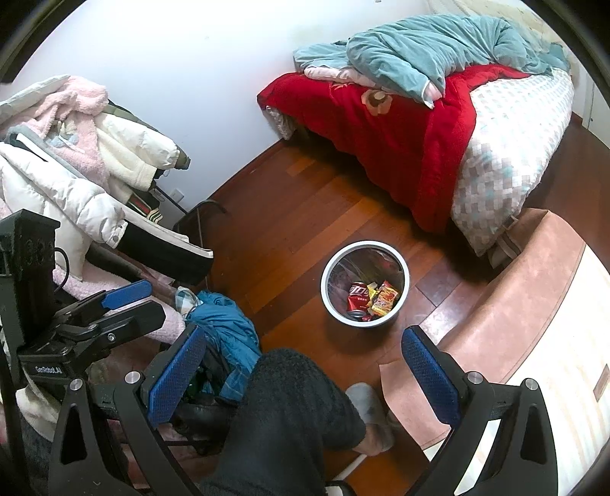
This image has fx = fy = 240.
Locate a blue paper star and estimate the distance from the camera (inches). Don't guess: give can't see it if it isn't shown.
can't see it
